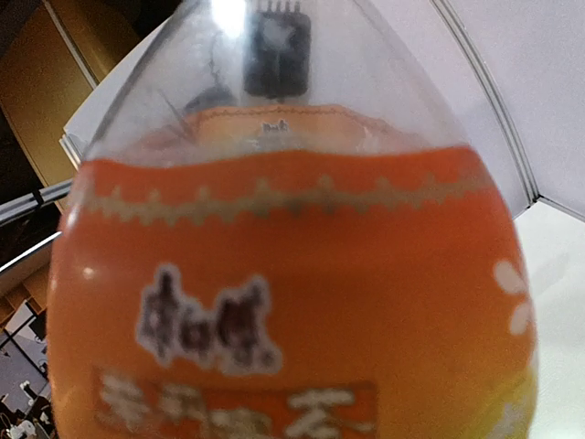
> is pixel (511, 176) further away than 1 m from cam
No
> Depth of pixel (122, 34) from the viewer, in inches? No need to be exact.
51 in
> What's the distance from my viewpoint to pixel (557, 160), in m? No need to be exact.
0.56 m
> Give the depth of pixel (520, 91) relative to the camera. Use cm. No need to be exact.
55 cm
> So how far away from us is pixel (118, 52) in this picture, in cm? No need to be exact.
119 cm
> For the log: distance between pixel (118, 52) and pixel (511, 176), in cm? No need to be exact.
163 cm
